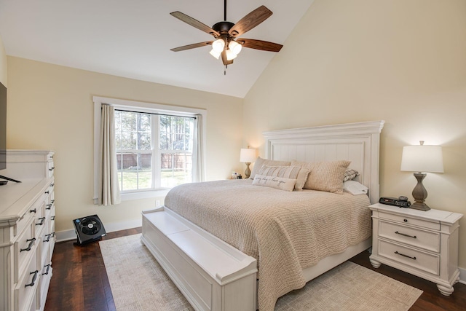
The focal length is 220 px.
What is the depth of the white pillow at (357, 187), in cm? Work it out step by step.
Edge pixels: (343, 185), (368, 190)
Physical span ≈ 30.9 cm
Apparent span = √((368 − 343)² + (190 − 185)²) = 25 px
Depth = focal length × physical span / apparent span = 220 × 30.9 / 25 = 271.9 cm
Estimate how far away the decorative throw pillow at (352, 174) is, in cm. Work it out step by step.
Edge pixels: (344, 175), (358, 175)
Physical span ≈ 18.3 cm
Apparent span = 358 − 344 = 14 px
Depth = focal length × physical span / apparent span = 220 × 18.3 / 14 = 287.6 cm
